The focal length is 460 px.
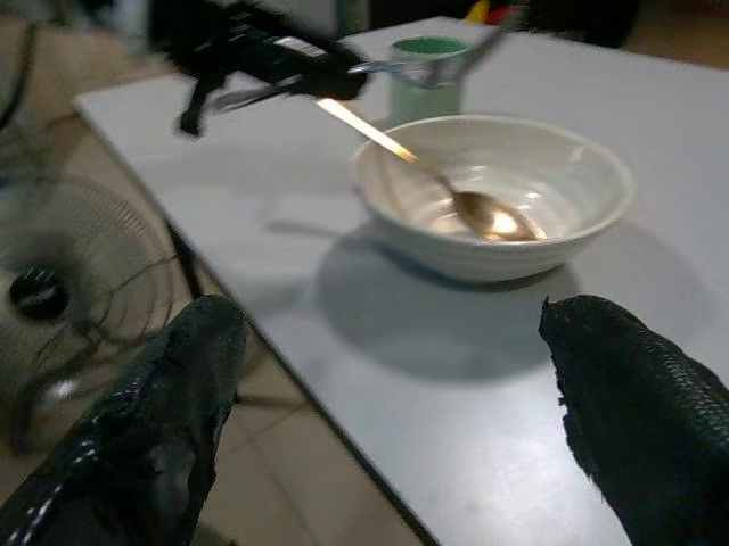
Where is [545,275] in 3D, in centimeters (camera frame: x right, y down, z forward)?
(11.0, 0.4, 27.9)

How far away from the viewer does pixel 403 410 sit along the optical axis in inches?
8.52

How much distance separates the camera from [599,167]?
0.920ft

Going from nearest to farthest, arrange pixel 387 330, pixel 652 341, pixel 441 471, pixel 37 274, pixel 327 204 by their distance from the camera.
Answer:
1. pixel 652 341
2. pixel 441 471
3. pixel 387 330
4. pixel 327 204
5. pixel 37 274

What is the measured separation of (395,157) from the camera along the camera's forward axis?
0.306 meters

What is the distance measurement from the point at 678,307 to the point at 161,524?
28.2 centimetres

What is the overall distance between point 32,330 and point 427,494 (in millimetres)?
954

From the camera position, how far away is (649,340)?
7.3 cm

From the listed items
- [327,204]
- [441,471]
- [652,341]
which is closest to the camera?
[652,341]

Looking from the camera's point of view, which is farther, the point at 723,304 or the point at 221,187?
the point at 221,187

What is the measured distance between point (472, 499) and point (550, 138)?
231 millimetres

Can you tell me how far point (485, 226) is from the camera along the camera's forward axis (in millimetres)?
287

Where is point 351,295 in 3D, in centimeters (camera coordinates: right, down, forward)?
(-0.7, 1.6, 27.7)

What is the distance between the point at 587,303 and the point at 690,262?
253 mm

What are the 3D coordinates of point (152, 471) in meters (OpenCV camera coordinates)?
(-0.028, 0.027, 0.061)

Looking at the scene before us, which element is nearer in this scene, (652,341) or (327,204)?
(652,341)

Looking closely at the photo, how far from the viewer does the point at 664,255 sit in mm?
291

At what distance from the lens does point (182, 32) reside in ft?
0.662

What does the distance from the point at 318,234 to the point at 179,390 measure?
0.260 metres

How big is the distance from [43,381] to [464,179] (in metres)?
1.087

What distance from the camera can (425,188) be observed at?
1.026 ft

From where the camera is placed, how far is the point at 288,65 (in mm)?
217

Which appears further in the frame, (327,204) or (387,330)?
(327,204)
